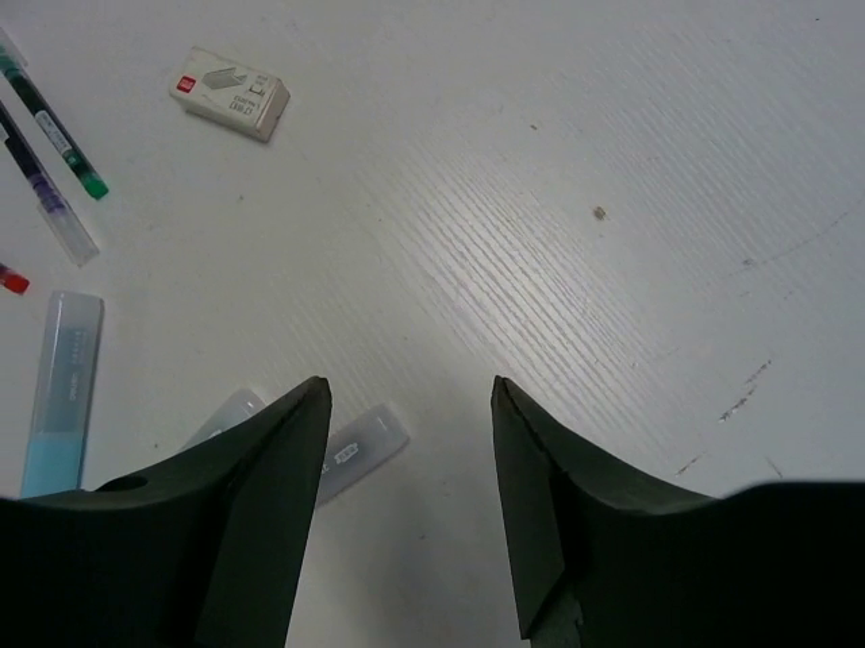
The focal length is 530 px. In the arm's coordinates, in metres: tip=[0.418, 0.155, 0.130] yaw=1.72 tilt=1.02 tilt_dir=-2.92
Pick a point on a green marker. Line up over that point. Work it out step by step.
Green marker: at (61, 138)
Spot straight below the gripper: (444, 395)
Offset right in the picture ≈ -0.214 m
Offset up in the picture ≈ 0.139 m
Picture right, in the arm's axes = (cos(yaw), sin(yaw)) = (cos(1.72), sin(1.72)) = (-0.149, 0.989)
Picture up, in the arm's axes = (-sin(yaw), cos(yaw)) = (-0.989, -0.149)
Move = offset right × picture right + offset up × picture up = -0.214 × (-0.149, 0.989) + 0.139 × (-0.989, -0.149) = (-0.106, -0.232) m
Goal = tip + move = (0.418, 0.155) + (-0.106, -0.232) = (0.312, -0.077) m
Length of the move = √((-0.106)² + (-0.232)²) = 0.255 m
Lined up already (within 0.02 m)? 0.255 ≥ 0.02, so no
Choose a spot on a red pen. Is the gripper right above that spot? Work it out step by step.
Red pen: at (10, 277)
Spot straight below the gripper: (444, 395)
Offset right in the picture ≈ -0.241 m
Offset up in the picture ≈ 0.061 m
Picture right, in the arm's axes = (cos(yaw), sin(yaw)) = (cos(1.72), sin(1.72)) = (-0.149, 0.989)
Picture up, in the arm's axes = (-sin(yaw), cos(yaw)) = (-0.989, -0.149)
Move = offset right × picture right + offset up × picture up = -0.241 × (-0.149, 0.989) + 0.061 × (-0.989, -0.149) = (-0.024, -0.247) m
Goal = tip + move = (0.418, 0.155) + (-0.024, -0.247) = (0.394, -0.092) m
Length of the move = √((-0.024)² + (-0.247)²) = 0.248 m
Lined up (within 0.02 m)? 0.248 ≥ 0.02, so no
